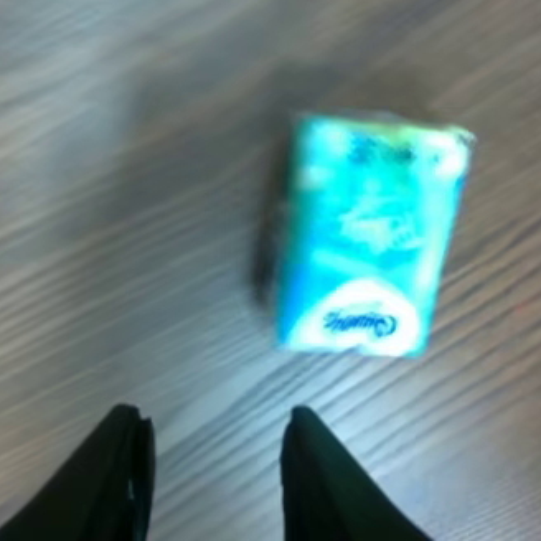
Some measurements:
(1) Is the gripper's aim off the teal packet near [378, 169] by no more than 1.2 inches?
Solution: no
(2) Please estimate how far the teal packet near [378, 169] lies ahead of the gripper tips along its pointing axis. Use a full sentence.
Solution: The fingertips would come level with the teal packet near [378, 169] after a forward move of 7.9 centimetres.
